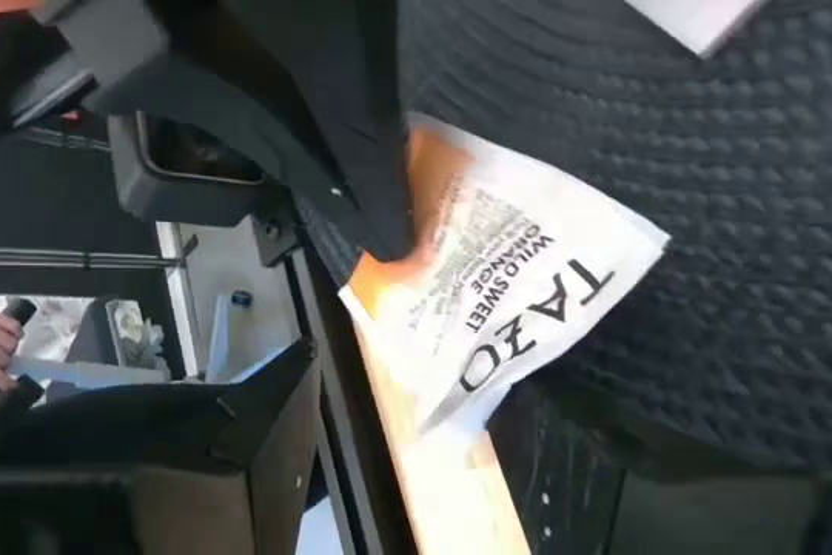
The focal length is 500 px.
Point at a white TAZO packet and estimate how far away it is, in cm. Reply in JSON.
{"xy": [535, 253], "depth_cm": 11.0}
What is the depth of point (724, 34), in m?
0.092
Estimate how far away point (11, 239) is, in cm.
174.0
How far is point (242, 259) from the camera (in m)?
1.744
